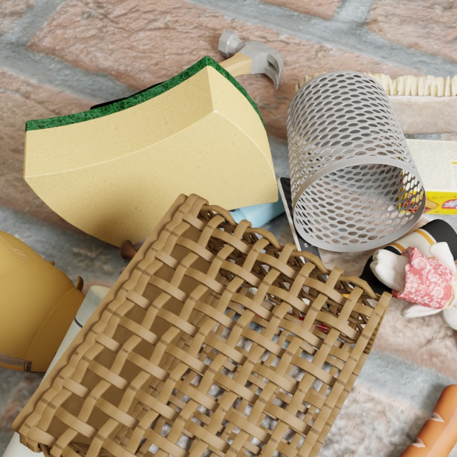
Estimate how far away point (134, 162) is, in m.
0.644
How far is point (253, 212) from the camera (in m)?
0.752
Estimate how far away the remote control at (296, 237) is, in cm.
73.9
